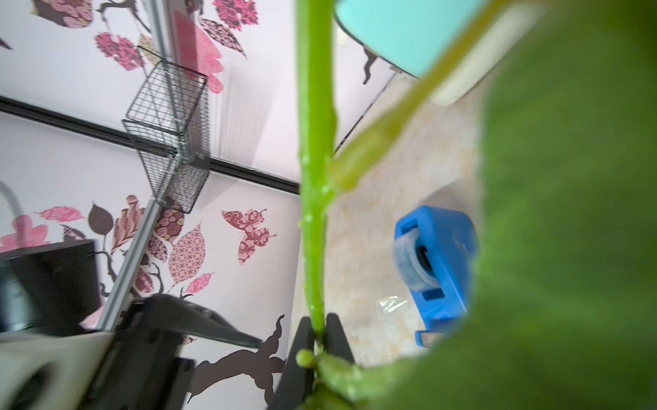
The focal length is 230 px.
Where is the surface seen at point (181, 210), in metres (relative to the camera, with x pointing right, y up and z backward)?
(-0.415, -0.039, -0.690)

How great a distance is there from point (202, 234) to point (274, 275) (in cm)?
25.8

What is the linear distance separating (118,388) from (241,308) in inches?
22.84

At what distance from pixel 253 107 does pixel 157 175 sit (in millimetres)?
393

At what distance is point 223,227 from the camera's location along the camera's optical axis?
29.54 inches

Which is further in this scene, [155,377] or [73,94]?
[73,94]

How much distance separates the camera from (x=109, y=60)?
1.654ft

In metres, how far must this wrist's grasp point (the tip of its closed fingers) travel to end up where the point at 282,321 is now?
0.705

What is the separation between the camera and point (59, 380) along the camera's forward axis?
125mm

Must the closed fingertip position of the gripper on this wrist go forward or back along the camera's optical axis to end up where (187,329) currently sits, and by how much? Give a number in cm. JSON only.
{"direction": "forward", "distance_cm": 7.7}

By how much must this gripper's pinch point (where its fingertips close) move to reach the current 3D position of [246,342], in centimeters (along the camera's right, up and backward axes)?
(-6.0, -5.8, -8.9)

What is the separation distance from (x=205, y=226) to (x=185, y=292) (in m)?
0.185

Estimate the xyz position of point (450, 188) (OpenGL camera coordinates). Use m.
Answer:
(0.143, 0.009, -0.253)

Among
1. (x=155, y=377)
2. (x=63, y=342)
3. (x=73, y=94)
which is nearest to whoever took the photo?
(x=63, y=342)

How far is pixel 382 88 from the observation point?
49.6 centimetres

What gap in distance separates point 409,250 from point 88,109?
884 mm

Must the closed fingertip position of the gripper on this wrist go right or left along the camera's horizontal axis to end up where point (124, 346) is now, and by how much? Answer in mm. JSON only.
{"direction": "left", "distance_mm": 138}

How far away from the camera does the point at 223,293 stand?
2.240 ft

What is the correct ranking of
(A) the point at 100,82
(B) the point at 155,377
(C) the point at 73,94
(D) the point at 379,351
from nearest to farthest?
(B) the point at 155,377 → (D) the point at 379,351 → (A) the point at 100,82 → (C) the point at 73,94

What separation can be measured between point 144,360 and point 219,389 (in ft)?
1.926

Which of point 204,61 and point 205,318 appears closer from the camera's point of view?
point 205,318

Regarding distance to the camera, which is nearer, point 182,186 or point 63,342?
point 63,342

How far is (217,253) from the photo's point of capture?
716 mm

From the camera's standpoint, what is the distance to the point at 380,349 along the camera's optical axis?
0.295 m

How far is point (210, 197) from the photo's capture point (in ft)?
2.514

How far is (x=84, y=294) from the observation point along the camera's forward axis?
0.656 ft

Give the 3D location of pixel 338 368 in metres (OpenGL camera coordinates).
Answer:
(0.005, -0.046, -0.066)
